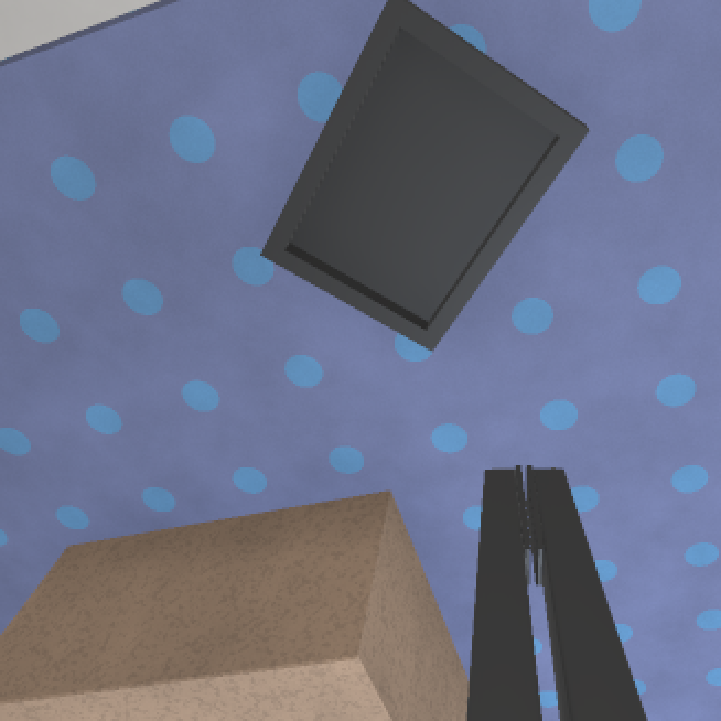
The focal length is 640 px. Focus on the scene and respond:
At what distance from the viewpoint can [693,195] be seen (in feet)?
0.69

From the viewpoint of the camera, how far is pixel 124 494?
0.33 meters

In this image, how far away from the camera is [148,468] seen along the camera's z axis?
0.32 metres

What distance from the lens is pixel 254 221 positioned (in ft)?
0.81

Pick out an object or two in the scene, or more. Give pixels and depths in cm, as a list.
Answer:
- tray (420,175): 22.2 cm
- box (243,704): 25.4 cm

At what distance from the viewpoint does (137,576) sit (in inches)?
12.35

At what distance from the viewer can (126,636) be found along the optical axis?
0.926 feet
